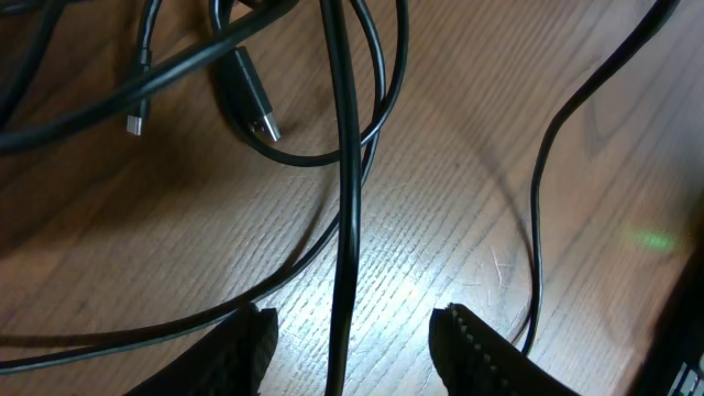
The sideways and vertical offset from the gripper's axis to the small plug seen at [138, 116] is 8.5 centimeters to the left and 4.0 centimeters up.
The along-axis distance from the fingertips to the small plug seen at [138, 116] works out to 7.0 centimeters.
